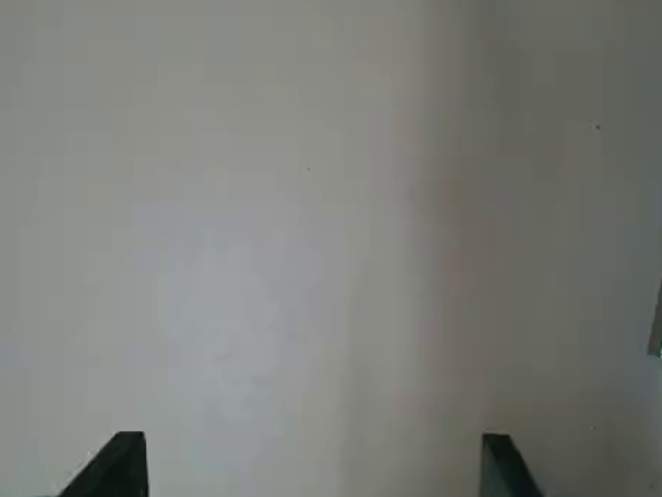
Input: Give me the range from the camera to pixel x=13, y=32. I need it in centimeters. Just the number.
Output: 58.7
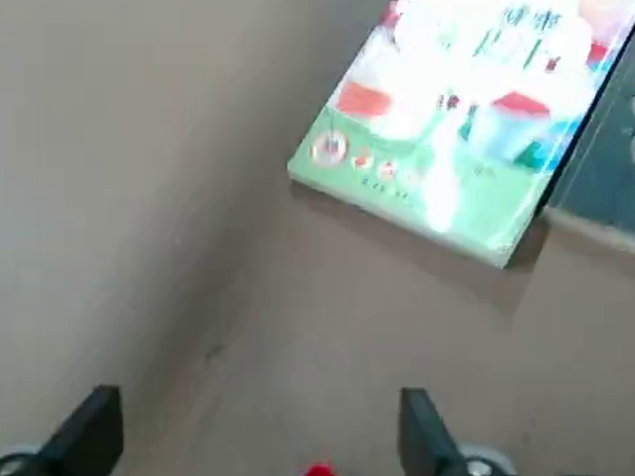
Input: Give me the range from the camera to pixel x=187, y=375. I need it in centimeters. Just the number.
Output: 35.4
